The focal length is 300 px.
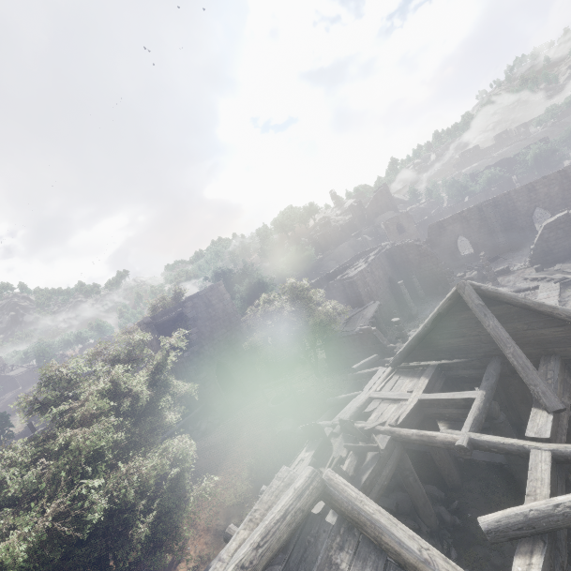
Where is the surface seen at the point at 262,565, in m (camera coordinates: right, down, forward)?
(-0.32, 3.76, 3.95)

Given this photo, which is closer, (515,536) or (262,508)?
(262,508)

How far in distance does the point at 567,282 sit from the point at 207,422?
1159 inches

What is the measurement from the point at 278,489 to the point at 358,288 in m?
26.4

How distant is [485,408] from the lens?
9244 mm

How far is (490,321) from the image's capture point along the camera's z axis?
9779mm

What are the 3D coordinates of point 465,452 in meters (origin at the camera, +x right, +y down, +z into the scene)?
(4.89, 4.56, 8.17)

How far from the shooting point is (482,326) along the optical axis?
11.3 m

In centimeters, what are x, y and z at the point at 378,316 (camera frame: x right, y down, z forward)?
(806, 276, 2622)

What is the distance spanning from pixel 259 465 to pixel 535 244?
102 ft

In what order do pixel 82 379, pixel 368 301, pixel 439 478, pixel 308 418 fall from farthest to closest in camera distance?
pixel 368 301 → pixel 308 418 → pixel 82 379 → pixel 439 478

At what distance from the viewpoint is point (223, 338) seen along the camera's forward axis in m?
25.2

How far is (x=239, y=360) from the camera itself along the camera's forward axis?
25.6 metres

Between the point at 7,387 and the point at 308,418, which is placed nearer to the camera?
the point at 308,418

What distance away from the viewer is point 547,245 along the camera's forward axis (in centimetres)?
2809

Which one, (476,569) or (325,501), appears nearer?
(325,501)

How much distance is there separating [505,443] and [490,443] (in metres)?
0.34

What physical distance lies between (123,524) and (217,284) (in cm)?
1839

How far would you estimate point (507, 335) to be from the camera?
936cm

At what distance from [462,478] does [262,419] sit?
450 inches

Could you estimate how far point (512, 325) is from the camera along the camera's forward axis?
35.0 ft

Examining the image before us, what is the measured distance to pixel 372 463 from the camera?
8939 mm

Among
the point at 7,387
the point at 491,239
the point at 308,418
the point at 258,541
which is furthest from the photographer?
the point at 7,387
